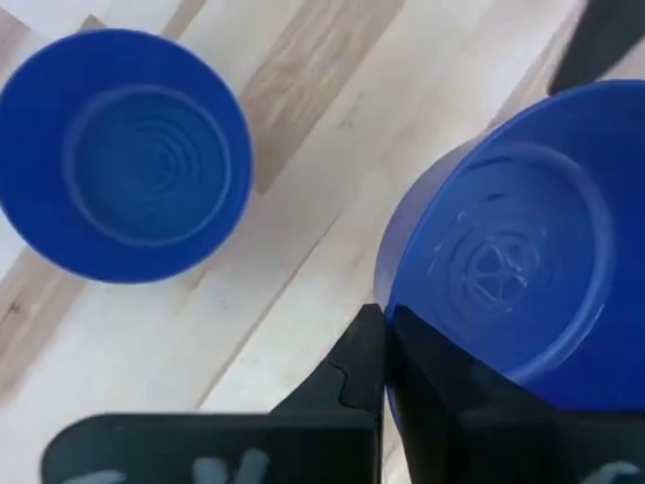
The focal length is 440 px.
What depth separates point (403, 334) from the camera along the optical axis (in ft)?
0.285

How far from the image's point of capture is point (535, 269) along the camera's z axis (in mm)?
147

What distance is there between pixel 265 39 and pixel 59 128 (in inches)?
4.78

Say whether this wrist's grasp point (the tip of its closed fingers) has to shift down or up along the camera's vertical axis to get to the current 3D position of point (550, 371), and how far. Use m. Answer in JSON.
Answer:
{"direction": "down", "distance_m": 0.027}

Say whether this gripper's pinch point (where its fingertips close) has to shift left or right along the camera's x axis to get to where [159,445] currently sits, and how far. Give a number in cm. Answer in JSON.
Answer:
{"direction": "left", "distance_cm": 2.9}

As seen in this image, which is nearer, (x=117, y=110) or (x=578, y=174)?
(x=578, y=174)

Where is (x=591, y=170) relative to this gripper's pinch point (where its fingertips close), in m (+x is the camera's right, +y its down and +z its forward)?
(0.071, -0.042, 0.028)

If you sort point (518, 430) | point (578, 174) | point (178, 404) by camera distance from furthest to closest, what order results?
1. point (178, 404)
2. point (578, 174)
3. point (518, 430)

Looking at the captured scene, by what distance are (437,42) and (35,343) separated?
0.291 meters

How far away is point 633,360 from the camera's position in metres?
0.136

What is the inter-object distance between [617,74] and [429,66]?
131mm

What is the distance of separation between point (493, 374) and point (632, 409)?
0.322 ft

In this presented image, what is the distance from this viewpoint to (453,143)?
26.9 cm

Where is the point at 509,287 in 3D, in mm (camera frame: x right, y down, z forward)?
(64, 15, 147)

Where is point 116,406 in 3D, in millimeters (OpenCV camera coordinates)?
(-118, 95, 255)

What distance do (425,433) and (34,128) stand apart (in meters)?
0.238

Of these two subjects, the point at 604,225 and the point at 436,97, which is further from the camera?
the point at 436,97

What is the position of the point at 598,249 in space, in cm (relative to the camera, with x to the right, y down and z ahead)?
(9.6, 0.3, 14.7)

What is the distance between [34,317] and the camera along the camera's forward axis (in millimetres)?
247

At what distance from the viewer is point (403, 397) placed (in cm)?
8.6

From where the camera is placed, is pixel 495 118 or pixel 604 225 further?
pixel 495 118

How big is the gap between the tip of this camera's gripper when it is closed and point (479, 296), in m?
0.053

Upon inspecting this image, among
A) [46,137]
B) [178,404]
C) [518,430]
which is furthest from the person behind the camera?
[178,404]

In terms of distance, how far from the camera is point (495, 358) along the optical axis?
0.491ft

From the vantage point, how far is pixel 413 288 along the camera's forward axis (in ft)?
0.451

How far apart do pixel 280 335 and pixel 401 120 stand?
149 millimetres

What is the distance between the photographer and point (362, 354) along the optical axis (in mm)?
77
